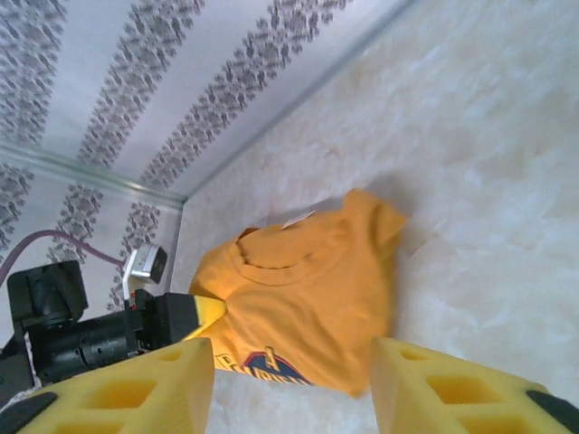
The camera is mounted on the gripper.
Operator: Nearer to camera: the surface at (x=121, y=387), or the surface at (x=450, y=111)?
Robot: surface at (x=121, y=387)
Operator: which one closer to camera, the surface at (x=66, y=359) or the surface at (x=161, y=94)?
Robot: surface at (x=66, y=359)
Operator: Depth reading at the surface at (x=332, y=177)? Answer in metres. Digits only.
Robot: 0.409
